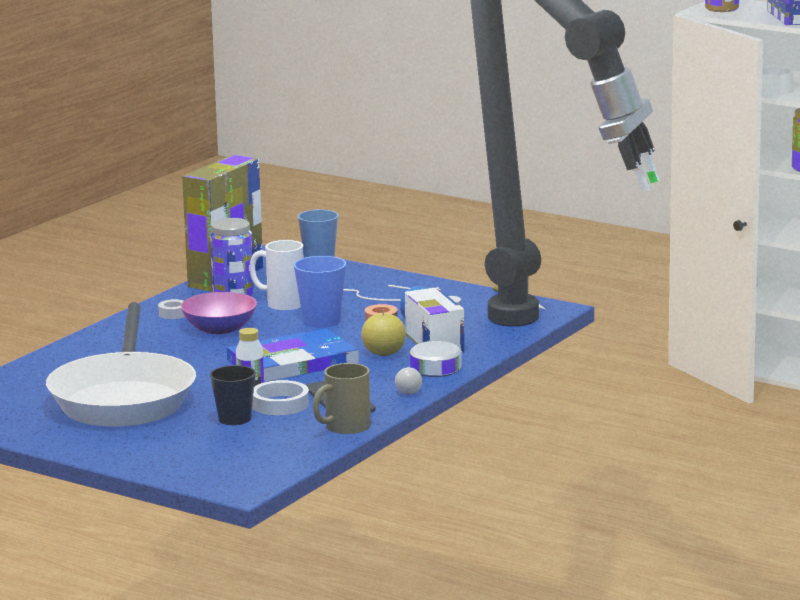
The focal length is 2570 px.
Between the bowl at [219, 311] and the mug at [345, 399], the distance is 0.59 metres.
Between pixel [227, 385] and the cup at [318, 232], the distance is 0.77 metres.
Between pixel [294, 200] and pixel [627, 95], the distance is 3.73 metres.
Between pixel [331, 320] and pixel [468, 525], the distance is 1.19 metres.
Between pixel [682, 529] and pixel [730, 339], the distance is 0.81 metres.
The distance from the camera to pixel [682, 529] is 5.50 metres.
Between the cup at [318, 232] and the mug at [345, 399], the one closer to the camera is the mug.
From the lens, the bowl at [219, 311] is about 4.52 metres away.
